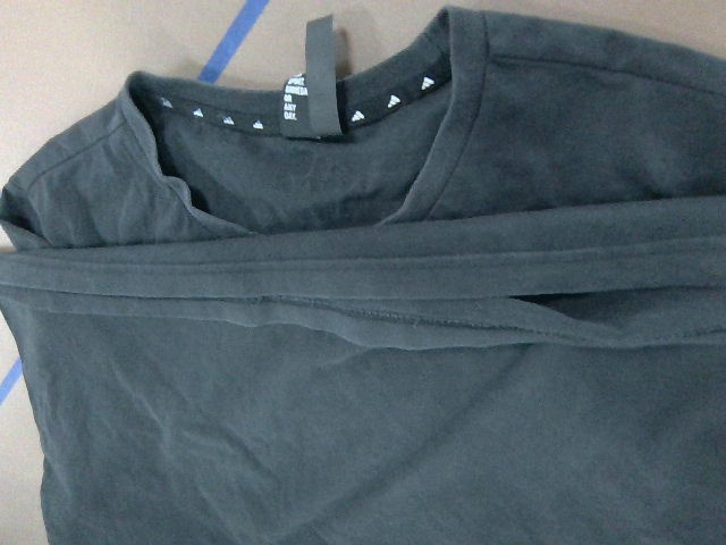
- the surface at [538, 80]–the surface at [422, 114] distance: 5.3cm
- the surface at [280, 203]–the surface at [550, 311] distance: 14.7cm
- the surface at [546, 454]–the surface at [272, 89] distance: 23.5cm
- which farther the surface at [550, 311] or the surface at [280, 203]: the surface at [280, 203]
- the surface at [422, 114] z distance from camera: 24.6cm
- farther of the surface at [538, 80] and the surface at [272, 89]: the surface at [272, 89]
